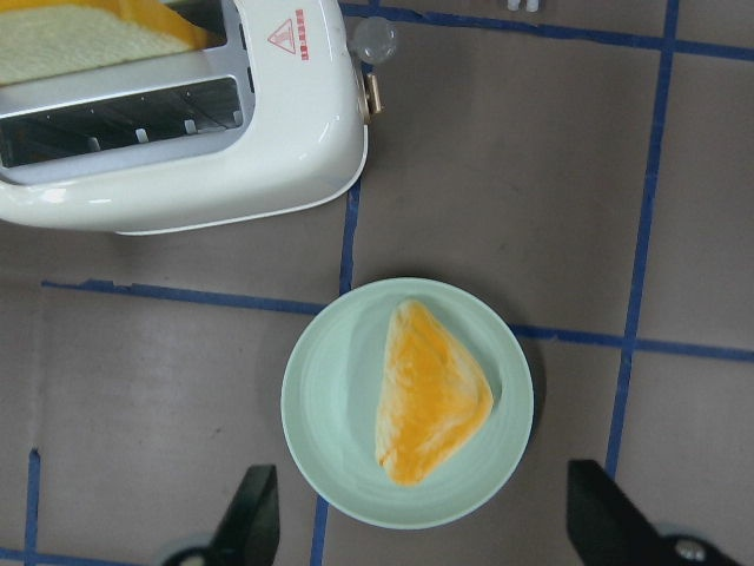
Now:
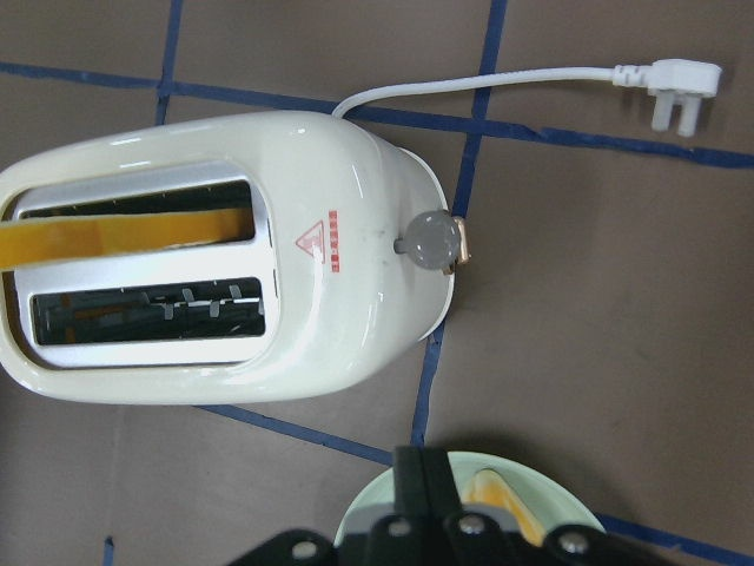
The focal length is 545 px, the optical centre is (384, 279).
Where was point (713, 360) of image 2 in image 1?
[566, 186]
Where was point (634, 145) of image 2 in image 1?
[495, 24]
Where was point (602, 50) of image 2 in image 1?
out of view
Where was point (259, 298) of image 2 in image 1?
[233, 102]
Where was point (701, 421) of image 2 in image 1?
[562, 234]
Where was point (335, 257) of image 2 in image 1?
[303, 48]
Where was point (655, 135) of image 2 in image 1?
[510, 14]
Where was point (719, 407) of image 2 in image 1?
[573, 222]
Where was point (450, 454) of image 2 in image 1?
[380, 285]
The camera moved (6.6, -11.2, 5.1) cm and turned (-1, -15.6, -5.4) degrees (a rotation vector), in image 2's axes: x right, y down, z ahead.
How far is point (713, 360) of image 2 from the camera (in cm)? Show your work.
Match in image 1: (566, 186)
Lens distortion: small
With the camera's turn undone = (566, 186) rotated by (1, 15.6, 5.4) degrees = (764, 190)
Parallax in y = 190 - 360 = -170 px
Pixels from centre = 190 - 279 = -89 px
Depth = (focal length × move down - pixels from centre × move ahead) / parallax = (545 × (-11.2) - (-89) × 5.1) / (-170) = (-6104 - (-453.9)) / (-170) = -5650.1 / (-170) = 33.2 cm
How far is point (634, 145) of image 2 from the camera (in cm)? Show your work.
Match in image 1: (495, 24)
Lens distortion: small
With the camera's turn undone = (495, 24) rotated by (1, 15.6, 5.4) degrees = (693, 4)
Parallax in y = 4 - 145 = -141 px
Pixels from centre = 4 - 279 = -275 px
Depth = (focal length × move down - pixels from centre × move ahead) / parallax = (545 × (-11.2) - (-275) × 5.1) / (-141) = (-6104 - (-1402.5)) / (-141) = -4701.5 / (-141) = 33.3 cm
